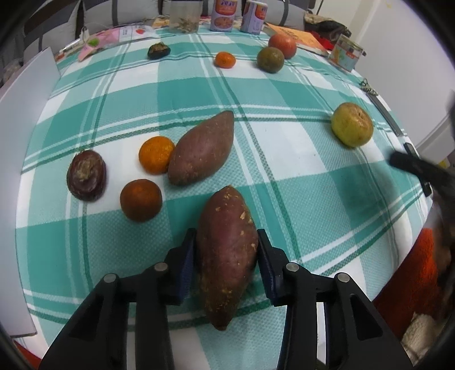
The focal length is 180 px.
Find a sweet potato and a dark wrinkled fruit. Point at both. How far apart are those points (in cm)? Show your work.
Sweet potato: at (226, 236), depth ≈ 9.2 cm
Dark wrinkled fruit: at (86, 175), depth ≈ 11.0 cm
Difference in the image plane ≈ 12.0 cm
Depth difference = 11.0 − 9.2 = 1.8 cm
Straight-line distance = √(difference in the image plane² + depth difference²) = √(12.0² + 1.8²) = 12.1 cm
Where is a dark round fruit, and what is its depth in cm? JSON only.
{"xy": [270, 58], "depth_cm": 22.2}
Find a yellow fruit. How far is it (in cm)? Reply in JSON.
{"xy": [351, 123], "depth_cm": 16.8}
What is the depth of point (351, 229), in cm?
14.6
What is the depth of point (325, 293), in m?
0.063
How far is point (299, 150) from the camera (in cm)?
17.7
